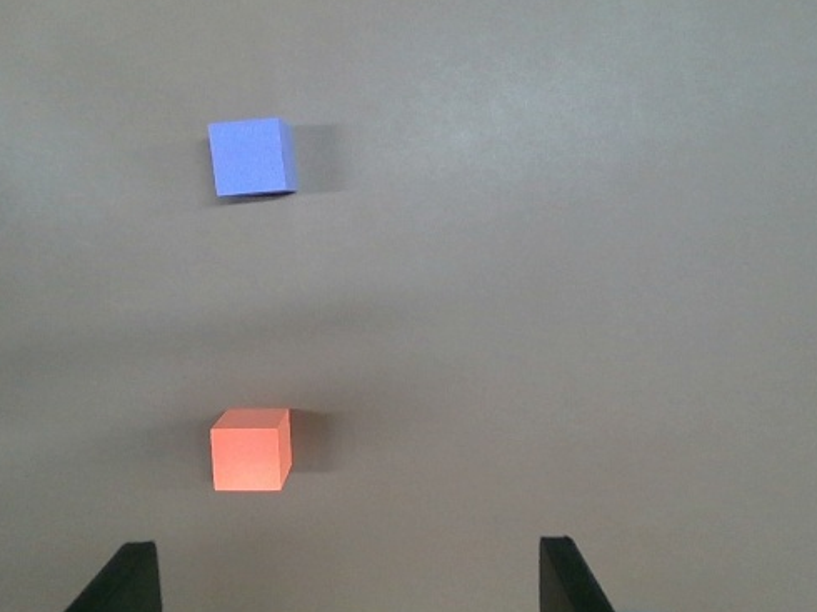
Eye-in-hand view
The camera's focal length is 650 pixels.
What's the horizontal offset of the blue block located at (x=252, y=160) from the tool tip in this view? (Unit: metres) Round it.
Left: 0.10 m.
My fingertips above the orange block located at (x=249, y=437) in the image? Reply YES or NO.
NO.
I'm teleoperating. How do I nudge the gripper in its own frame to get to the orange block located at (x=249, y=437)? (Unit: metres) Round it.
Left: 0.11 m; down: 0.10 m; forward: 0.41 m.
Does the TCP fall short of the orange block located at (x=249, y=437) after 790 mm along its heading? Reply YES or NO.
NO.
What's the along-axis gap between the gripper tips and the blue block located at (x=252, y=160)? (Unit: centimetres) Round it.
39 cm.
